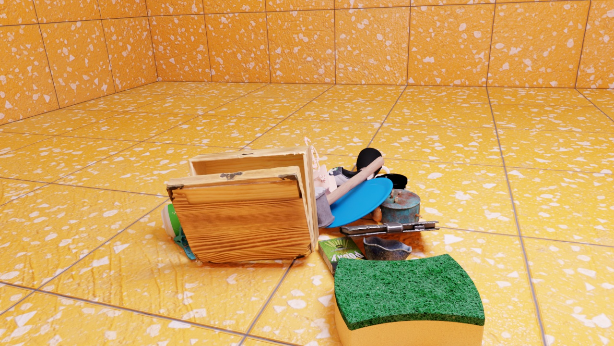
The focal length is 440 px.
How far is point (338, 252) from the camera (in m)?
0.979
